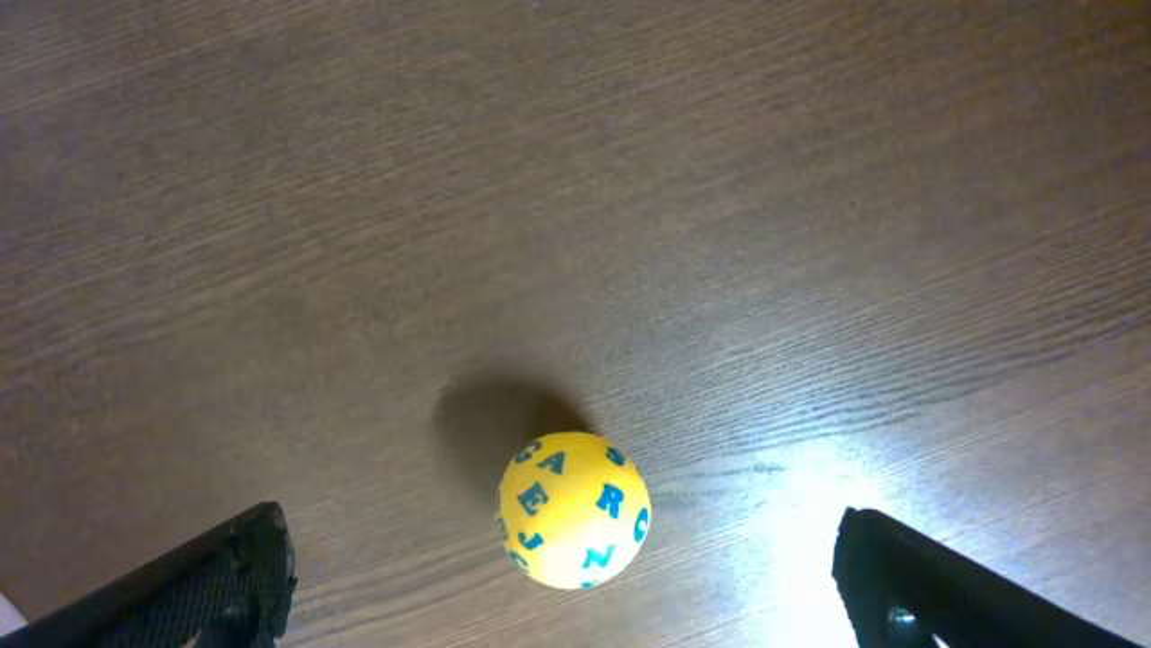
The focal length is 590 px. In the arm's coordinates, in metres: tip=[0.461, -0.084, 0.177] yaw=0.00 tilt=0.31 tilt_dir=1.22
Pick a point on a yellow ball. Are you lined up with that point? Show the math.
Yellow ball: at (572, 521)
Spot straight below the gripper: (529, 344)
Offset right in the image: about 0.014 m
Offset up in the image: about -0.059 m
Image right, in the arm's axes = (cos(yaw), sin(yaw)) = (cos(0.00), sin(0.00)) = (1.000, 0.000)
Image up, in the arm's axes = (-sin(yaw), cos(yaw)) = (0.000, 1.000)
Move = offset right * image right + offset up * image up = 0.014 * (1.000, 0.000) + (-0.059) * (0.000, 1.000) = (0.014, -0.059) m
Goal = tip + move = (0.461, -0.084) + (0.014, -0.059) = (0.475, -0.143) m
Distance to move = sqrt(0.014^2 + (-0.059)^2) = 0.061 m
Lined up (within 0.02 m)? 0.061 >= 0.02, so no
